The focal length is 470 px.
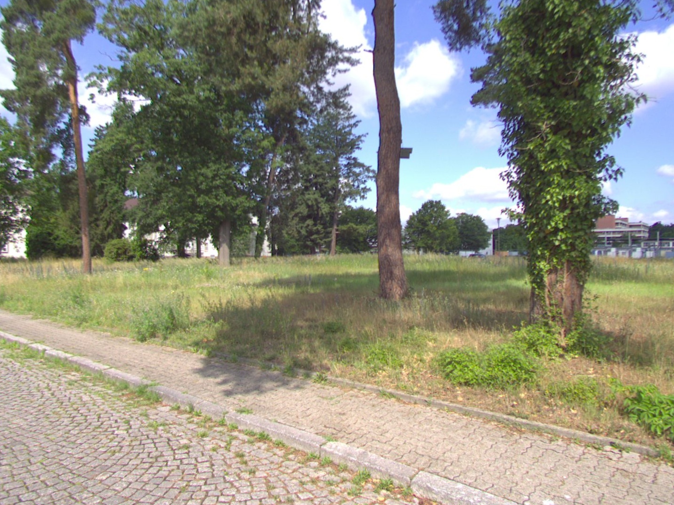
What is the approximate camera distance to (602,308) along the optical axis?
5754 millimetres

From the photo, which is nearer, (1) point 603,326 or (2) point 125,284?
(1) point 603,326

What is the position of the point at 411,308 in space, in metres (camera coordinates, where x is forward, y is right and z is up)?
(9.23, 1.43, -1.05)

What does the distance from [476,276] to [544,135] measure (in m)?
19.0

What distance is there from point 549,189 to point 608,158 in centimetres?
67

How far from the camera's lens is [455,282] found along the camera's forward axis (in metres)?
21.2

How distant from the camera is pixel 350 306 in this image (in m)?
9.61

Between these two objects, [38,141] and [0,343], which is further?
[38,141]

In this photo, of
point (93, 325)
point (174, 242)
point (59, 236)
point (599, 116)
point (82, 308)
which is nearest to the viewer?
point (599, 116)

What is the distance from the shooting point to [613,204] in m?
5.41

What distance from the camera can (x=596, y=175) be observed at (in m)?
5.46

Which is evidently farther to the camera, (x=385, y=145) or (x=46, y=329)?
(x=385, y=145)

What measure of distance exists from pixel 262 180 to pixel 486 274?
24.7m

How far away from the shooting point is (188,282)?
813 inches

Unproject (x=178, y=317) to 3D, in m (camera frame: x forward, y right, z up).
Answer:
(7.69, -2.66, -1.06)

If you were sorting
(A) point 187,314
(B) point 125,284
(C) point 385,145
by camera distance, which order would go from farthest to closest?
(B) point 125,284 > (C) point 385,145 > (A) point 187,314

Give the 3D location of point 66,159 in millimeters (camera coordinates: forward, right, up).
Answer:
(30528, -18204, 6114)

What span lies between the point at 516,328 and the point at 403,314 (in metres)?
2.49

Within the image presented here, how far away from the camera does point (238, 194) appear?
138ft

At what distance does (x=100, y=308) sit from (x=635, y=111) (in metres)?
10.2

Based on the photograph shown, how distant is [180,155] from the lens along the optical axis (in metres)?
42.5

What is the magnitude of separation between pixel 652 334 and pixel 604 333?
1523 millimetres

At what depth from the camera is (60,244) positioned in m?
69.5
